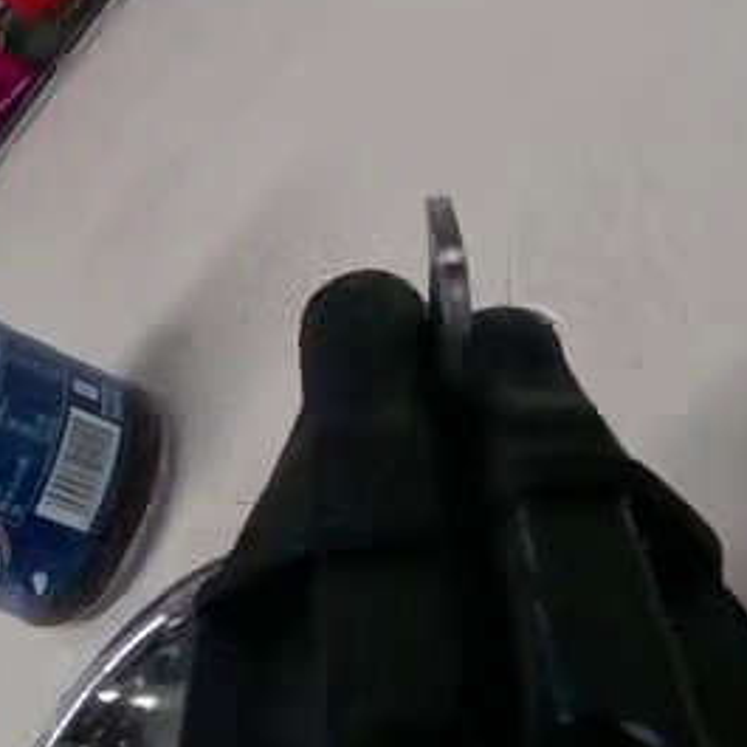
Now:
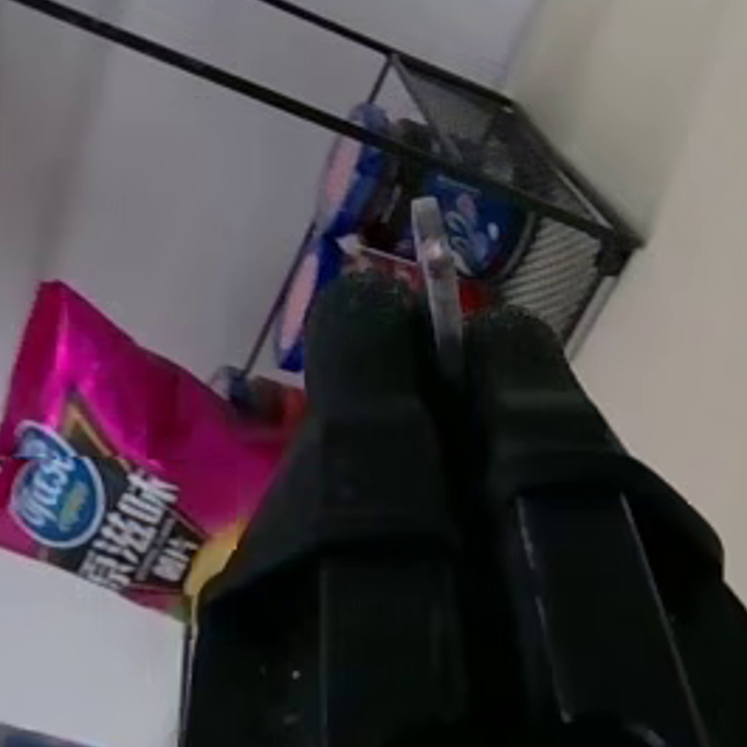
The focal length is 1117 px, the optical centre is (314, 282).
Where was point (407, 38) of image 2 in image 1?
out of view
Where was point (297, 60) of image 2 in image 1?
out of view
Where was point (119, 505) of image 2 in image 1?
out of view
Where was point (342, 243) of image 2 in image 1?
out of view
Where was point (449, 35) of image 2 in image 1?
out of view
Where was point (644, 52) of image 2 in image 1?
out of view
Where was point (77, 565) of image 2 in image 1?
out of view
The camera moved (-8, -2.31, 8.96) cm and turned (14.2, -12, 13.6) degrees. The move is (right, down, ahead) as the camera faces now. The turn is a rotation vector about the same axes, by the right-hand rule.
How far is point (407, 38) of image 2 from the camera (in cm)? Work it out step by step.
In image 1: out of view, so can't triangulate
Depth by eye ~ 55.6 cm
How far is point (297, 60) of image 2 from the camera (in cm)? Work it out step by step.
In image 1: out of view, so can't triangulate
Depth by eye ~ 55.6 cm
